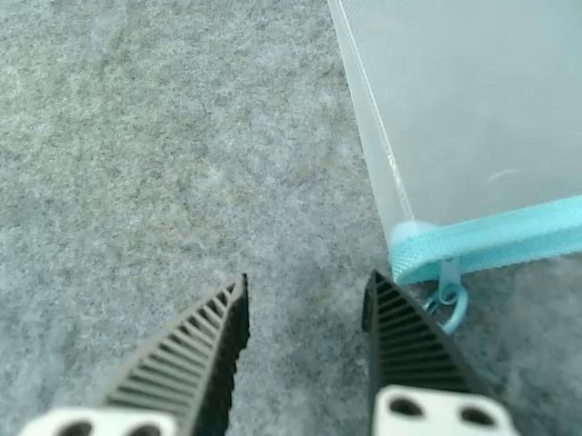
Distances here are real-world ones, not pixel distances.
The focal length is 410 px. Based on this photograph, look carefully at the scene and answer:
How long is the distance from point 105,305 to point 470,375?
13.7cm

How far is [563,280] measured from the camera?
0.146 metres

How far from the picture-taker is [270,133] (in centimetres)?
18.0

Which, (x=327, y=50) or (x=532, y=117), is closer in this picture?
(x=532, y=117)

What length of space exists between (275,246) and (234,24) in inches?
4.55

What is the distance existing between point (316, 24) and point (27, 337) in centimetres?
18.6

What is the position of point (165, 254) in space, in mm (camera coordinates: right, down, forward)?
(-50, 15, 168)

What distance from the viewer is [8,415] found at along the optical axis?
6.12 inches

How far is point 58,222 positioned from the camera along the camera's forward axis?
0.588 ft

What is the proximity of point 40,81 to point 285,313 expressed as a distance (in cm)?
17.0

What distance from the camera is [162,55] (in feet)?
0.661

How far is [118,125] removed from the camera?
0.627 feet

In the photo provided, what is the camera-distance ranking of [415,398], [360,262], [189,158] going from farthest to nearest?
[189,158], [360,262], [415,398]

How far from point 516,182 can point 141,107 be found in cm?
16.5

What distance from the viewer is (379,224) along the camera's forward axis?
0.528 feet

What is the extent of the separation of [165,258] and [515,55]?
0.171m

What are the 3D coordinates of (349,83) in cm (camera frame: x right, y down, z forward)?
(2.7, -6.0, 18.4)

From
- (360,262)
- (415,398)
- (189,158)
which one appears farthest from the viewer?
(189,158)

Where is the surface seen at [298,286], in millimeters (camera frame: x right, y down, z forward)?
(4, 27, 157)

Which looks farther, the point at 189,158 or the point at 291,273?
the point at 189,158

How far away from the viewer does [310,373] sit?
14.7 centimetres

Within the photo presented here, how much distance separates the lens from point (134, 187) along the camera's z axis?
0.589ft

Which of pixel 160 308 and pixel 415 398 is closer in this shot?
pixel 415 398
